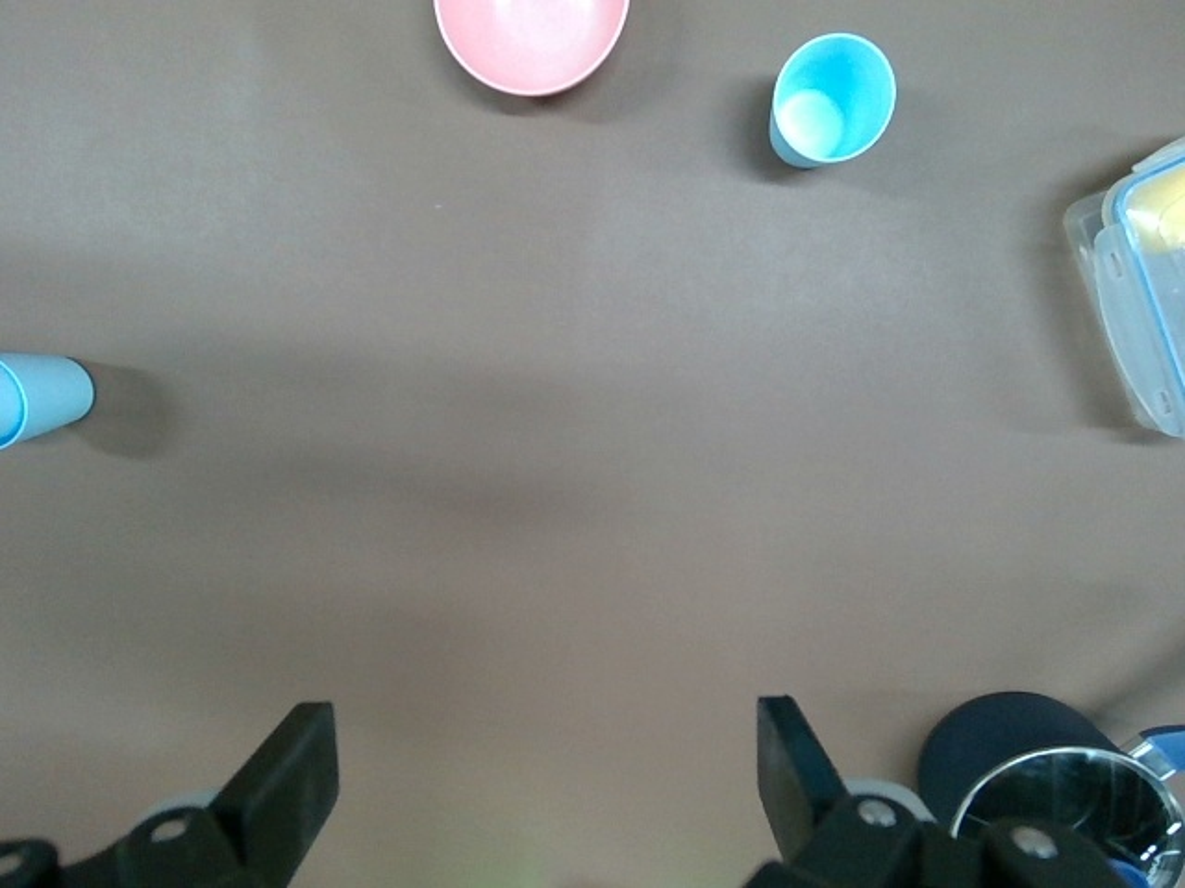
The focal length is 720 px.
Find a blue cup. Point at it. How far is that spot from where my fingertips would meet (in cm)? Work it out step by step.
Where the fingertips would meet: pixel (549, 707), depth ≈ 16.4 cm
Blue cup: pixel (47, 389), depth ≈ 55.4 cm
Forward = object depth − fingertip depth = 55.4 − 16.4 = 39.0 cm
Right of the fingertips ≈ -41.9 cm
Down from the fingertips ≈ -10.5 cm
Distance = √(forward² + right² + down²) = √(39.0² + (-41.9)² + (-10.5)²) = 58.2 cm
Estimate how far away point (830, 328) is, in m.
0.560
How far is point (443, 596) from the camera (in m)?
0.631
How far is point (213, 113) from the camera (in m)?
0.563
